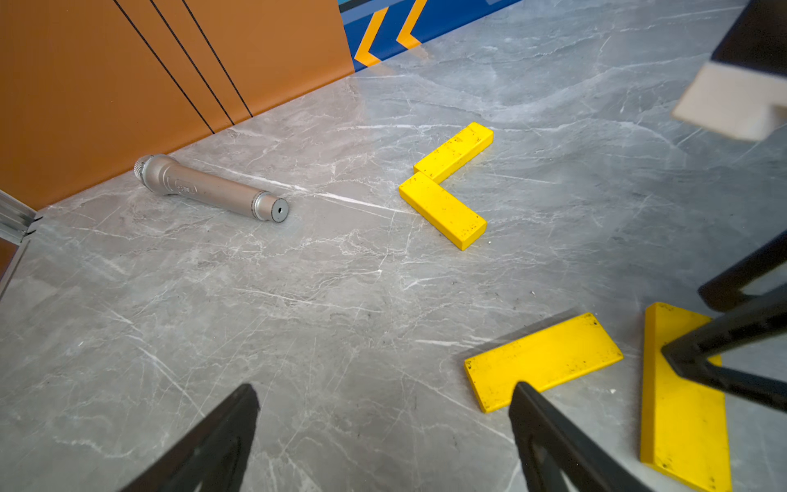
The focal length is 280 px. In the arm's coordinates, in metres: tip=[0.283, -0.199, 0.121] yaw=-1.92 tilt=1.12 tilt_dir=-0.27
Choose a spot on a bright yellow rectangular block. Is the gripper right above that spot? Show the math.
Bright yellow rectangular block: at (471, 140)
Where the gripper would land: (413, 427)
Offset right in the picture ≈ 0.081 m
Offset up in the picture ≈ 0.242 m
Picture right, in the arm's axes = (cos(yaw), sin(yaw)) = (cos(-1.92), sin(-1.92)) = (-0.342, -0.940)
Picture up, in the arm's axes = (-sin(yaw), cos(yaw)) = (0.940, -0.342)
Move = offset right × picture right + offset up × picture up = 0.081 × (-0.342, -0.940) + 0.242 × (0.940, -0.342) = (0.200, -0.159) m
Target = tip + move = (0.283, -0.199) + (0.200, -0.159) = (0.483, -0.358) m
Distance to move = √(0.200² + (-0.159)²) = 0.256 m
Lined up (within 0.02 m)? 0.256 ≥ 0.02, so no
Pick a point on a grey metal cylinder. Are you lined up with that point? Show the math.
Grey metal cylinder: at (165, 176)
Where the gripper would land: (413, 427)
Offset right in the picture ≈ -0.286 m
Offset up in the picture ≈ 0.248 m
Picture right, in the arm's axes = (cos(yaw), sin(yaw)) = (cos(-1.92), sin(-1.92)) = (-0.342, -0.940)
Picture up, in the arm's axes = (-sin(yaw), cos(yaw)) = (0.940, -0.342)
Move = offset right × picture right + offset up × picture up = -0.286 × (-0.342, -0.940) + 0.248 × (0.940, -0.342) = (0.331, 0.184) m
Target = tip + move = (0.283, -0.199) + (0.331, 0.184) = (0.614, -0.015) m
Distance to move = √(0.331² + 0.184²) = 0.379 m
Lined up (within 0.02 m)? 0.379 ≥ 0.02, so no
